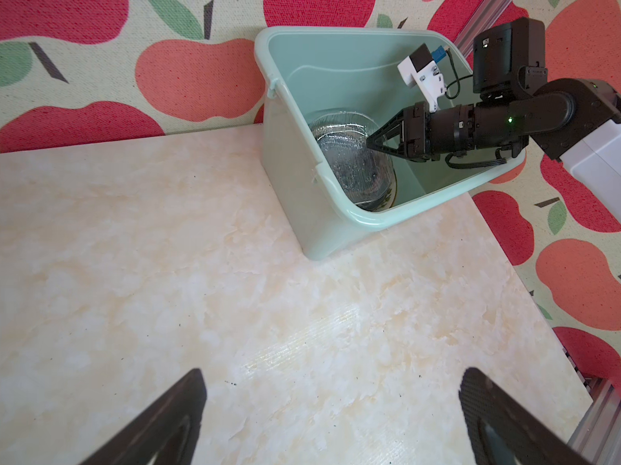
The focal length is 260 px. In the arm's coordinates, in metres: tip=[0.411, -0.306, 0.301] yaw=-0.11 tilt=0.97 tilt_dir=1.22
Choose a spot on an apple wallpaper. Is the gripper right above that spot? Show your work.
Apple wallpaper: at (79, 72)
Going straight down, the gripper lands at: (258, 375)
Gap right in the picture ≈ -0.250 m
Gap up in the picture ≈ 0.302 m
Picture right, in the arm's axes = (cos(yaw), sin(yaw)) = (cos(-0.11), sin(-0.11)) = (0.994, -0.110)
Picture up, in the arm's axes = (-sin(yaw), cos(yaw)) = (0.110, 0.994)
Move = gap right × picture right + gap up × picture up = -0.250 × (0.994, -0.110) + 0.302 × (0.110, 0.994) = (-0.215, 0.328) m
Target = tip + move = (0.411, -0.306) + (-0.215, 0.328) = (0.196, 0.022) m
Distance to move = √((-0.215)² + 0.328²) = 0.392 m
Lined up (within 0.02 m)? 0.392 ≥ 0.02, so no
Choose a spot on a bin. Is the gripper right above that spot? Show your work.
Bin: at (325, 67)
Going straight down, the gripper lands at: (258, 375)
Gap right in the picture ≈ 0.037 m
Gap up in the picture ≈ 0.371 m
Picture right, in the arm's axes = (cos(yaw), sin(yaw)) = (cos(-0.11), sin(-0.11)) = (0.994, -0.110)
Picture up, in the arm's axes = (-sin(yaw), cos(yaw)) = (0.110, 0.994)
Move = gap right × picture right + gap up × picture up = 0.037 × (0.994, -0.110) + 0.371 × (0.110, 0.994) = (0.078, 0.365) m
Target = tip + move = (0.411, -0.306) + (0.078, 0.365) = (0.489, 0.059) m
Distance to move = √(0.078² + 0.365²) = 0.373 m
Lined up (within 0.02 m)? 0.373 ≥ 0.02, so no
